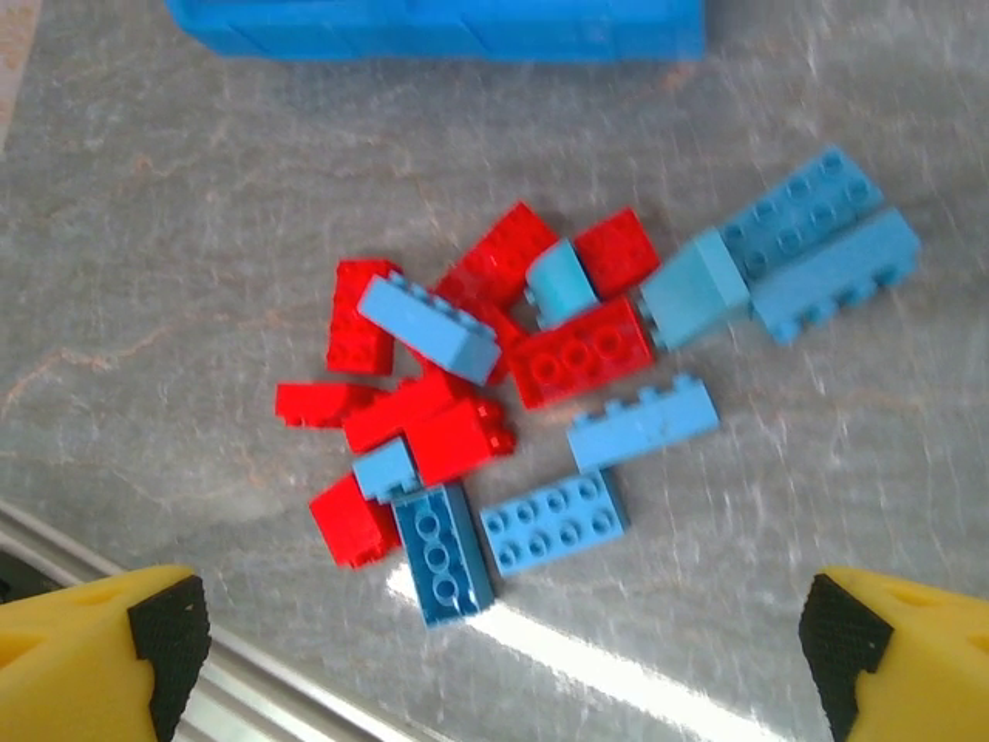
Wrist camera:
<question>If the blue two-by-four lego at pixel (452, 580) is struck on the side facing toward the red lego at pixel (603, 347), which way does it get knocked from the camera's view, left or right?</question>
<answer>left</answer>
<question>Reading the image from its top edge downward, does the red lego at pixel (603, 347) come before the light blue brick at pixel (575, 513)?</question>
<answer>yes</answer>
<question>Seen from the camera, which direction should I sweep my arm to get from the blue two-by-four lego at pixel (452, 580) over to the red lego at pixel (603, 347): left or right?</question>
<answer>right</answer>
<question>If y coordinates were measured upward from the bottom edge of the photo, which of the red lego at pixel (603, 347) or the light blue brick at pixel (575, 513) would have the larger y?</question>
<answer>the red lego</answer>
